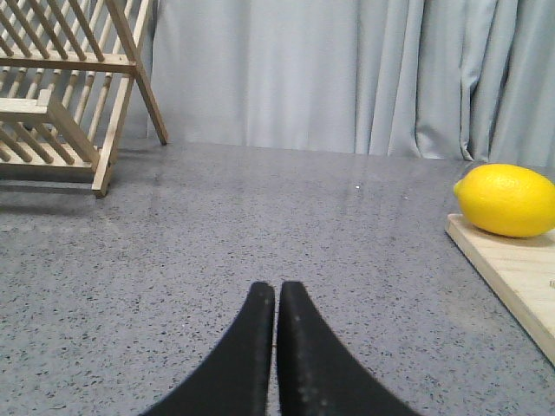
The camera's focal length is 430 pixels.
**How far laterally do the gripper fingers have to travel to be aligned with the lemon? Report lengths in millimeters. A rough figure will do.**
200 mm to the right

**How much more must the gripper move forward for its fingers to be level with the lemon? Report lengths in millimeters. A rough figure will do.**
242 mm

